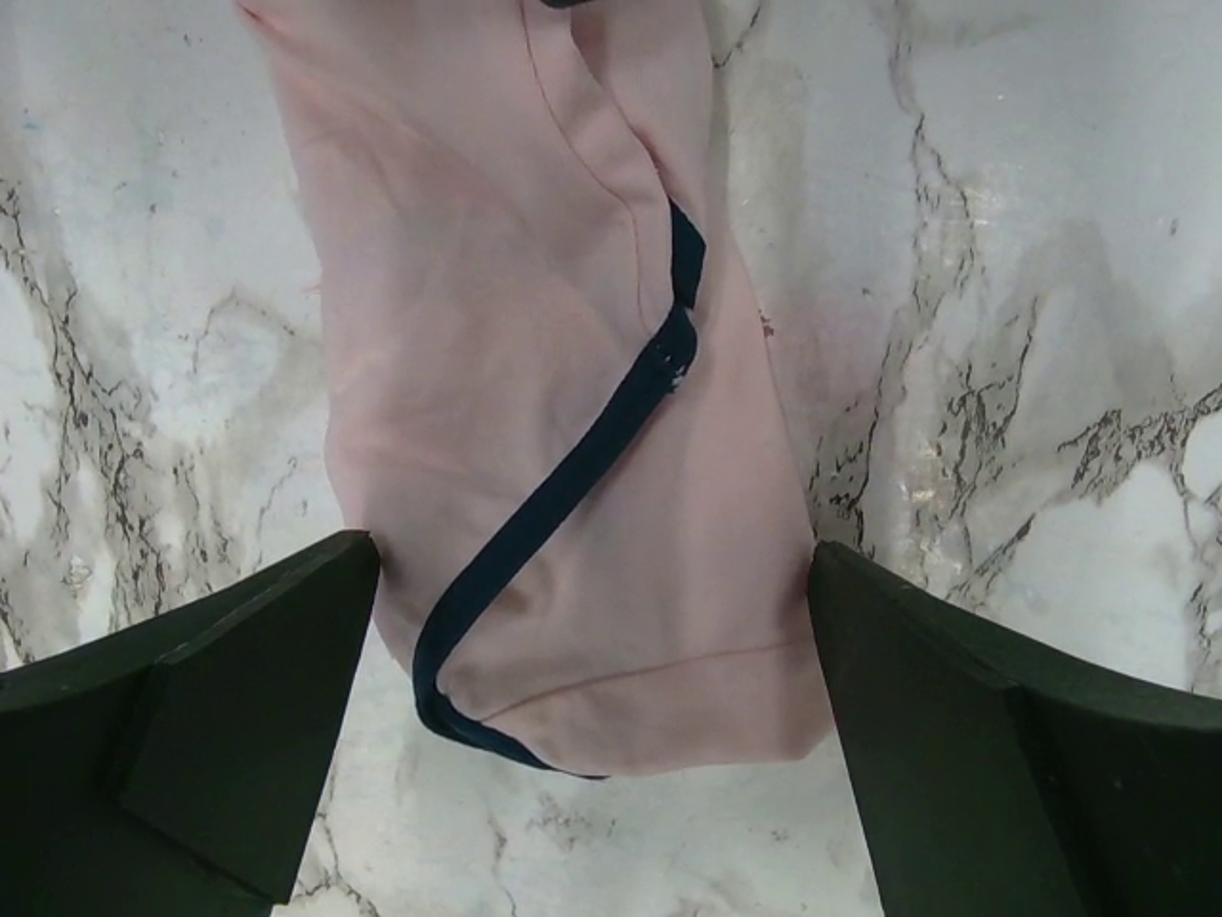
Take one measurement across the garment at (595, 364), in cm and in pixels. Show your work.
True size ~ 8.9 cm
Opposite edges: (332, 414), (760, 334)
Size in pixels = sqrt((760 - 332)**2 + (414 - 334)**2) = 435 px
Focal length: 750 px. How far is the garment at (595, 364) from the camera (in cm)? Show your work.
Distance from the camera = focal length * true size / size in pixels = 750 * 8.9 / 435 = 15.3 cm
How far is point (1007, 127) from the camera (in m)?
0.140
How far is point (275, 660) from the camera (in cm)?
10.8
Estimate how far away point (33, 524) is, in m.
0.193
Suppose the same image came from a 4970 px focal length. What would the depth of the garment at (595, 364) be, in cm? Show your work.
Distance from the camera = focal length * true size / size in pixels = 4970 * 8.9 / 435 = 101.7 cm
